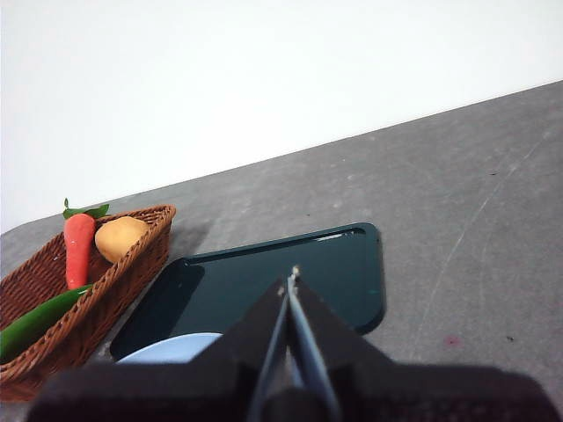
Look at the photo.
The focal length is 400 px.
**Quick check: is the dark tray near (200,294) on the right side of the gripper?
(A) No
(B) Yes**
(A) No

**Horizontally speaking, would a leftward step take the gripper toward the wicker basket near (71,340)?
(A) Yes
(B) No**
(A) Yes

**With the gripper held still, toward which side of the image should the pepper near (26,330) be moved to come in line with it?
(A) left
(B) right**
(B) right

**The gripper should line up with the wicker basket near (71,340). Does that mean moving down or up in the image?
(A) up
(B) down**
(B) down

